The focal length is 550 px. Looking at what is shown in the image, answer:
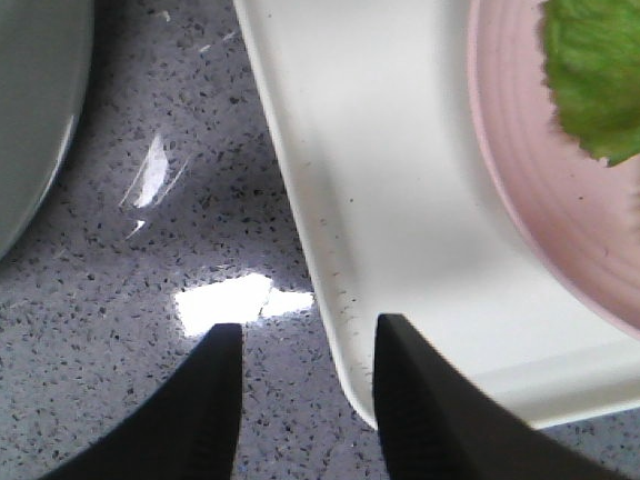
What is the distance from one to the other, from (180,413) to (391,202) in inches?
5.00

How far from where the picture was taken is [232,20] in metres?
0.196

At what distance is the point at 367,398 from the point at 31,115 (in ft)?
0.483

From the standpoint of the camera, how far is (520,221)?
0.173 metres

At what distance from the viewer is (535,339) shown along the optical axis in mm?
199

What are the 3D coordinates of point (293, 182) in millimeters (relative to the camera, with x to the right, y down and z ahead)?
(-9, -20, 189)

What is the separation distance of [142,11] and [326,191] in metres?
0.094

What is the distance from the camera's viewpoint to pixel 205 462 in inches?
3.27

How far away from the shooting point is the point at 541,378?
0.662ft

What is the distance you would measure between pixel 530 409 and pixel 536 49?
0.125 m

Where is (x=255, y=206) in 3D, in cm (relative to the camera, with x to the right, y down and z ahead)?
(-2.4, -1.3, 20.4)

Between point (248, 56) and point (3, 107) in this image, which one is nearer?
point (3, 107)

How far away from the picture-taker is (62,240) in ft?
0.687

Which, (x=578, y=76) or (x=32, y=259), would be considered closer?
(x=578, y=76)

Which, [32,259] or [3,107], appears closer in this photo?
[3,107]

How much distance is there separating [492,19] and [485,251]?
79mm

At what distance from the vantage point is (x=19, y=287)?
0.699 feet

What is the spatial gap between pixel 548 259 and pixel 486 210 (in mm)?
29

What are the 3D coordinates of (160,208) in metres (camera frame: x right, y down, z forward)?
(-0.060, -0.012, 0.206)

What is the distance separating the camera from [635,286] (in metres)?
0.191

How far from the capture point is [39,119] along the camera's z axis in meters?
0.164
